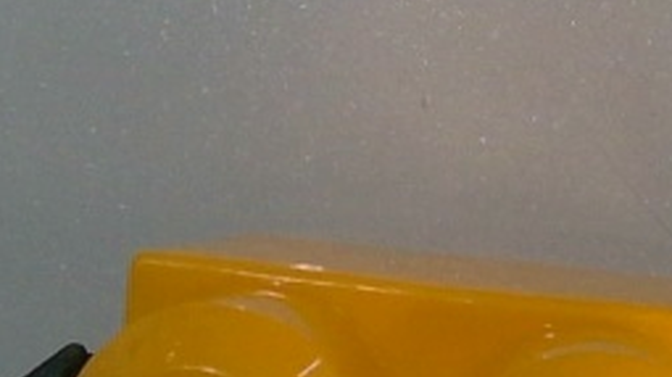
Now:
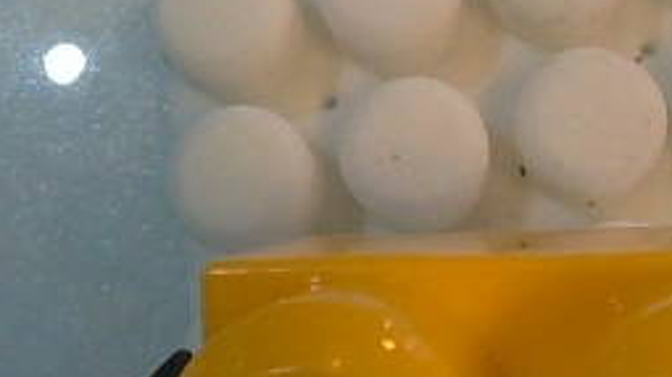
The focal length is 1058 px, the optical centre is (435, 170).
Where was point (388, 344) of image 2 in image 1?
moved
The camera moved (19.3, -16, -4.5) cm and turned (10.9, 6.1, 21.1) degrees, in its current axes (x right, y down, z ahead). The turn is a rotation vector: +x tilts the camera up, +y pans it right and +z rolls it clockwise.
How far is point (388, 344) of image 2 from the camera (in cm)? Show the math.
Match in image 1: it moved, so can't triangulate
Depth ≈ 8.1 cm
